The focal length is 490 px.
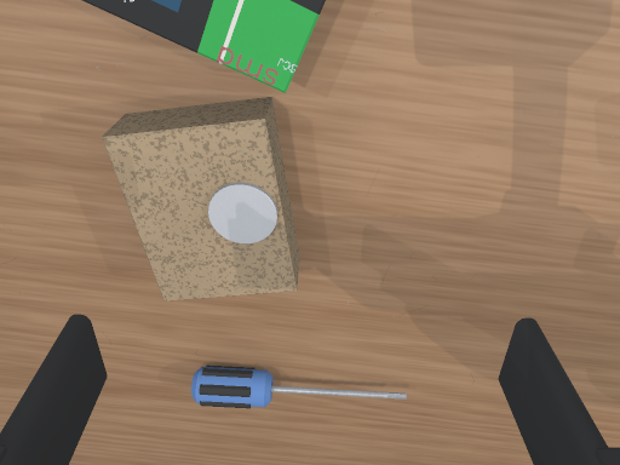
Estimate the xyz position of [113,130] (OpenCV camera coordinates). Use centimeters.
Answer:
(-6.9, -3.6, 17.2)

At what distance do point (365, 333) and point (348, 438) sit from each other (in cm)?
8.8

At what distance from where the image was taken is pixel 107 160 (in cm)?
19.8

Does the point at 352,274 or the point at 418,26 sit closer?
the point at 418,26

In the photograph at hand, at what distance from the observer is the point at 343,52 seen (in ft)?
0.565

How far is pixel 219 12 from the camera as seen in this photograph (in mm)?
145

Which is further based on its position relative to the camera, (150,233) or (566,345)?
(566,345)

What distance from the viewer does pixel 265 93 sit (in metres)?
0.181

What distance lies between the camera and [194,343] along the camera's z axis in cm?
25.4

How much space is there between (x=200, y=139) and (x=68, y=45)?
0.060 metres

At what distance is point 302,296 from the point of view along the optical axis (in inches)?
9.21

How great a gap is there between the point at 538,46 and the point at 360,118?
0.065m

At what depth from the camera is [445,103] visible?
0.593ft

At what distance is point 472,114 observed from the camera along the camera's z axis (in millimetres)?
183

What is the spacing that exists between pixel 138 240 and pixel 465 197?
0.468 feet

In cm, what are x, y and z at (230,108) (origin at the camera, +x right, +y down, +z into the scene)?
(-2.8, -4.4, 17.5)

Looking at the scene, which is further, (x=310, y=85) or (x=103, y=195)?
(x=103, y=195)
